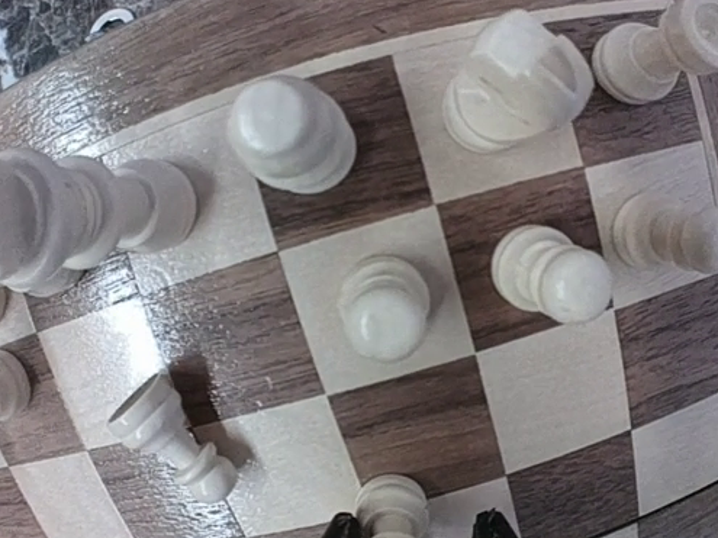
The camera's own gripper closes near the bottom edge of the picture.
the white pawn at (150,422) lateral offset relative to the gripper:
left 5.1 cm
